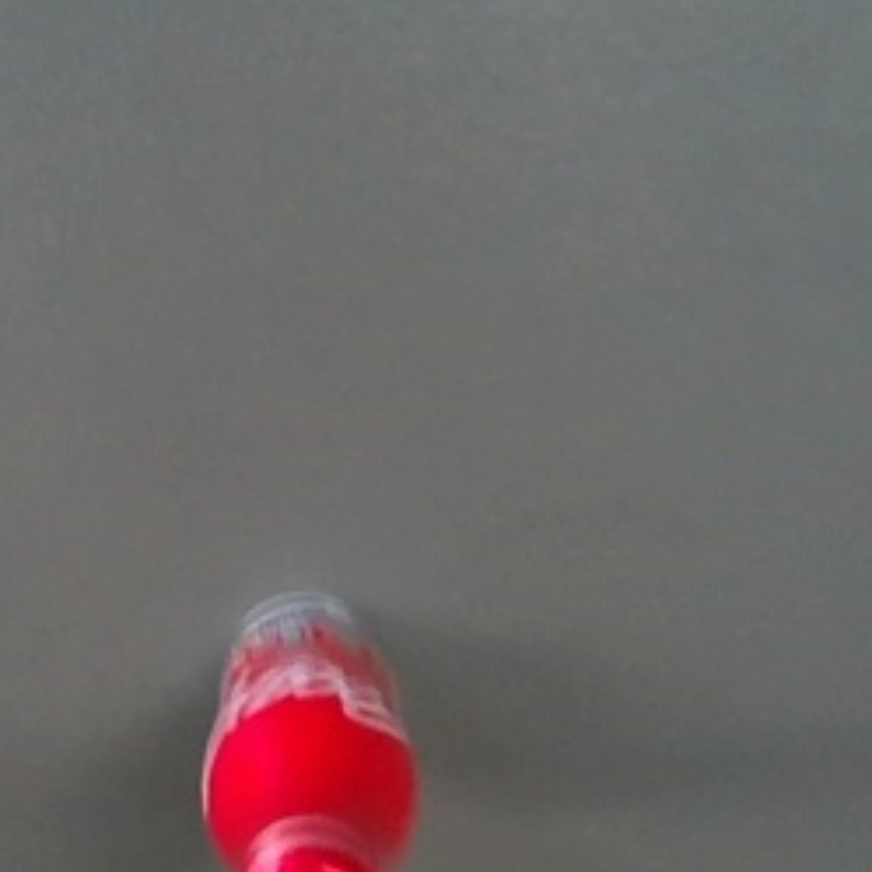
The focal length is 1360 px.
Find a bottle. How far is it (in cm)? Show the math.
Location: (313, 772)
Endpoints: (204, 798), (414, 798)
Span in pixels = 414 − 204 = 210 px
Actual span ≈ 4.7 cm
Depth = focal length × actual span ÷ span in pixels = 1360 × 4.7 ÷ 210 = 30.4 cm
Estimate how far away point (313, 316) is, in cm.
39.4
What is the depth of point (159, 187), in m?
0.385
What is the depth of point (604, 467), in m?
0.404
